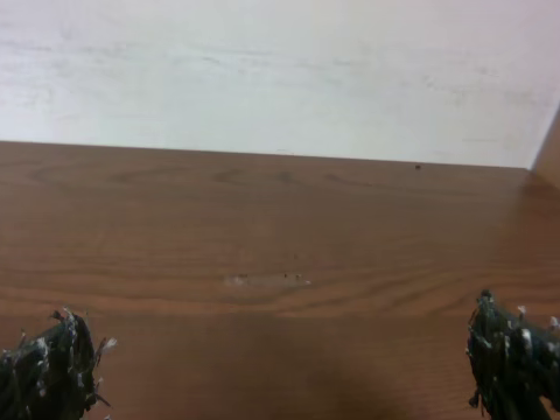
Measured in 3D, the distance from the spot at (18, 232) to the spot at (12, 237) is 0.8 cm.
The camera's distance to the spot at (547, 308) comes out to 37.0 cm.
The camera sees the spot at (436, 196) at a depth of 55.4 cm.
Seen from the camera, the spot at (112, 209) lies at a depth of 43.5 cm.
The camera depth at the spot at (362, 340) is 31.1 cm.
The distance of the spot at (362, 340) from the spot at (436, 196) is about 31.8 cm.
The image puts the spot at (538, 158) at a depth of 68.2 cm.
